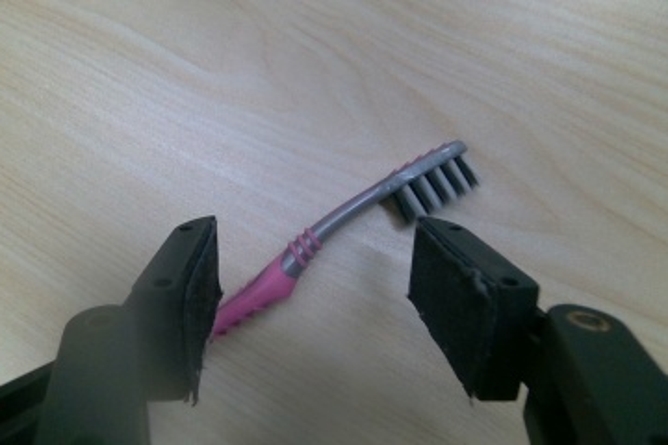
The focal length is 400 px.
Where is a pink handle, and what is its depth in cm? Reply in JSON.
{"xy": [269, 288], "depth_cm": 12.0}
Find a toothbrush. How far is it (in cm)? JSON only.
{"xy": [429, 182], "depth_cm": 12.8}
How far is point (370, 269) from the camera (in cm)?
13.1
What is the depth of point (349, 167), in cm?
13.8
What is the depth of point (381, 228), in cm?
13.3
